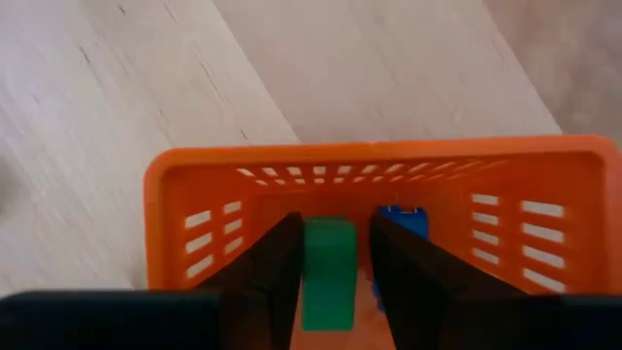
### For the green stapler at (327, 267), what's the left/right correction for the gripper? [mm]
5 mm left.

### How big a vertical shift, in the gripper frame, aims the gripper at the green stapler at (327, 267)? [mm]
4 mm down.

